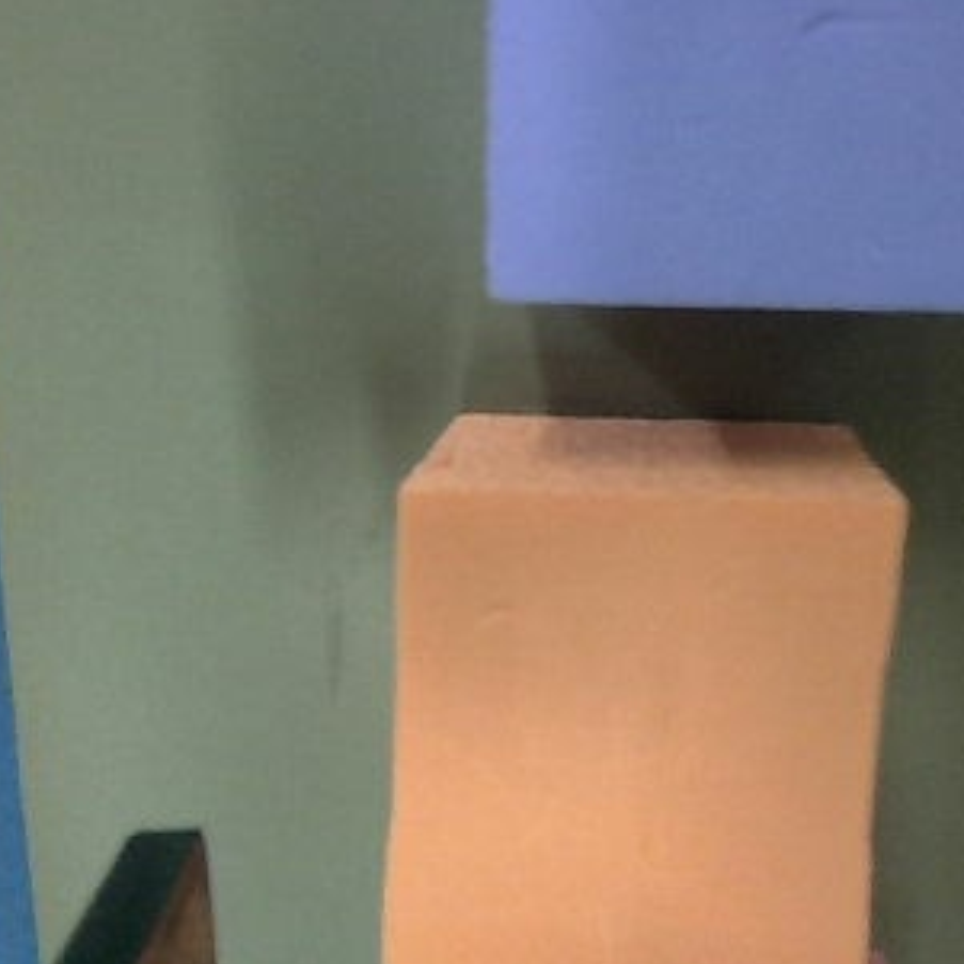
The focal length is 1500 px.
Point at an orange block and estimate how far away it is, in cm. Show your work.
Pixel: (648, 606)
Edges: (399, 694), (879, 713)
Span in the image = sqrt((879 - 399)**2 + (713 - 694)**2) = 480 px
True span ~ 5.6 cm
Depth = focal length * true span / span in the image = 1500 * 5.6 / 480 = 17.5 cm
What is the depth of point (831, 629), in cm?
17.3
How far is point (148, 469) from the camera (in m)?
0.233
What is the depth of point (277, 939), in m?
0.249
